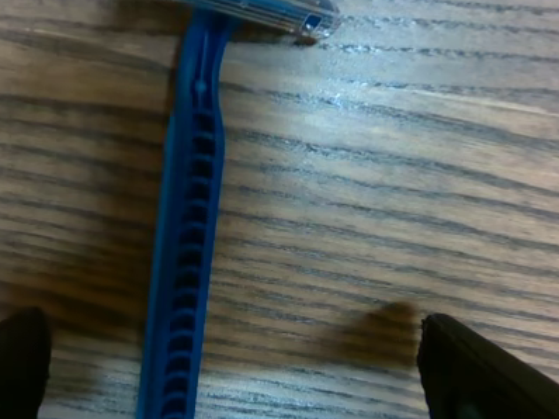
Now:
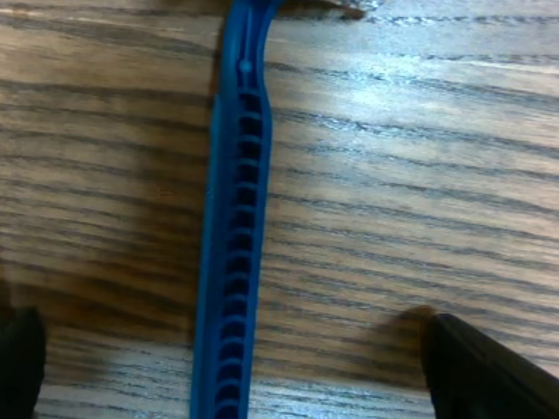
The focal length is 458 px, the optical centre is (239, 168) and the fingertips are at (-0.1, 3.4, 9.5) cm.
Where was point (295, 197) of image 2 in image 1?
[246, 214]
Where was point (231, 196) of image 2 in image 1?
[182, 212]
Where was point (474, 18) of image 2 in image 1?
[418, 50]
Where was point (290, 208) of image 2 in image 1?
[240, 225]
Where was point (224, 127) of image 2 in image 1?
[177, 145]
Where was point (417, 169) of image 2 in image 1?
[363, 190]
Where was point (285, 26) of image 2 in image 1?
[240, 48]
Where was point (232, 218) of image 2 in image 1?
[183, 234]
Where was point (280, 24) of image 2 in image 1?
[235, 46]
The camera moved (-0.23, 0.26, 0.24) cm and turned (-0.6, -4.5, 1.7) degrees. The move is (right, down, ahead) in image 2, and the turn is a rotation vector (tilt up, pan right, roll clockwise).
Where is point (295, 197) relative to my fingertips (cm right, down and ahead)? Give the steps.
Same point in image 1: (246, 214)
Lens distortion: small
Corrected for the turn = (246, 214) rotated by (0.6, 4.5, -1.7) degrees = (283, 209)
Parallax in x = 283 - 295 = -12 px
Pixels from centre = 283 - 239 = 44 px
Depth = (focal length * move right - pixels from centre * move ahead) / parallax = (458 * (-0.23) - 44 * 0.24) / (-12) = (-105.34 - 10.56) / (-12) = -115.9 / (-12) = 9.7 cm
Right of the camera = (x - centre x) * depth / focal length = (295 - 239) * 9.7 / 458 = 1.2 cm
Down from the camera = (y - centre y) * depth / focal length = (197 - 168) * 9.7 / 458 = 0.6 cm
Offset = (right, down, depth) - fingertips = (1.2, 0.6, 9.7) - (-0.1, 3.4, 9.5) = (1.3, -2.8, 0.2) cm
Between the fingers? no
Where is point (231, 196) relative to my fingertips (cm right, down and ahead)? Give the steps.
Same point in image 1: (182, 212)
Lens distortion: small
Corrected for the turn = (182, 212) rotated by (0.6, 4.5, -1.7) degrees = (220, 208)
Parallax in y = 208 - 196 = 12 px
Pixels from centre = 208 - 168 = 40 px
Depth = (focal length * move down - pixels from centre * move ahead) / parallax = (458 * 0.26 - 40 * 0.24) / 12 = (119.08 - 9.6) / 12 = 109.48 / 12 = 9.1 cm
Right of the camera = (x - centre x) * depth / focal length = (231 - 239) * 9.1 / 458 = -0.2 cm
Down from the camera = (y - centre y) * depth / focal length = (196 - 168) * 9.1 / 458 = 0.6 cm
Offset = (right, down, depth) - fingertips = (-0.2, 0.6, 9.1) - (-0.1, 3.4, 9.5) = (-0.1, -2.8, -0.4) cm
Between the fingers? no
